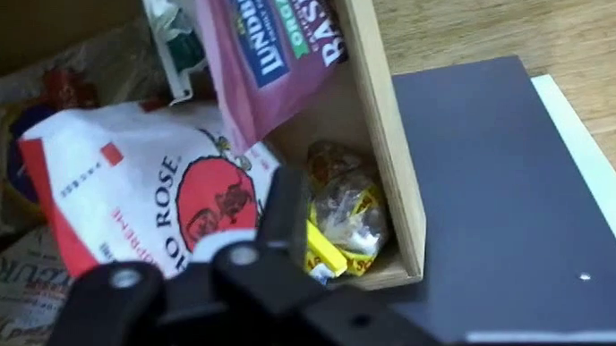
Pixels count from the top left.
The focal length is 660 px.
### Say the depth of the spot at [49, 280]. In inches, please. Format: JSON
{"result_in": 22.7}

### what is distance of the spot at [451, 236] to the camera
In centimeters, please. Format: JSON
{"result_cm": 62.8}

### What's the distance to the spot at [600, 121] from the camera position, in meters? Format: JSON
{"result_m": 1.285}

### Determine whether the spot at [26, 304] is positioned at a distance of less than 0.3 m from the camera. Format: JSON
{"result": false}

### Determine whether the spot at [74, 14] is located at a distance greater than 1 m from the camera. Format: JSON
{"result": false}

